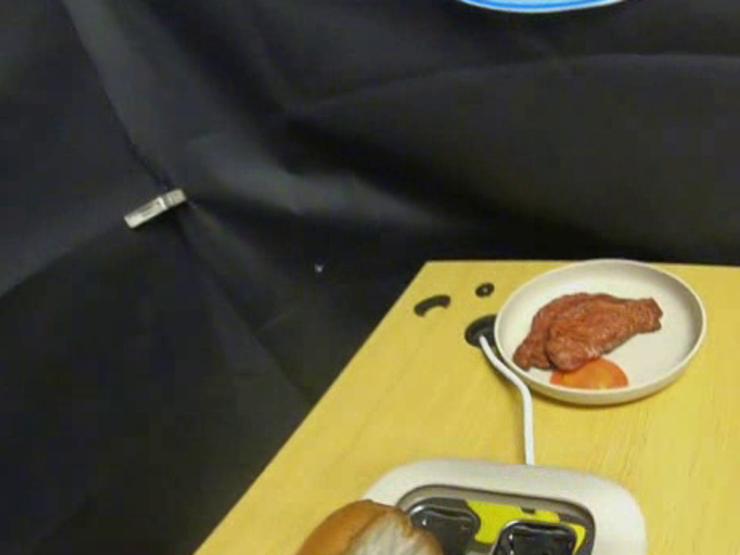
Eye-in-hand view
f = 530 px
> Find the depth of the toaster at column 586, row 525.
6.1 inches
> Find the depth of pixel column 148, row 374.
31.7 inches
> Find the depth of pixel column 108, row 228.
31.4 inches
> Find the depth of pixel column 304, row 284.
37.3 inches
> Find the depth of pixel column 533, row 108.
22.3 inches
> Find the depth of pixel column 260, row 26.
25.9 inches
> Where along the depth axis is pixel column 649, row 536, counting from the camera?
10.6 inches
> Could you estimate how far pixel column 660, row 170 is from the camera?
20.7 inches
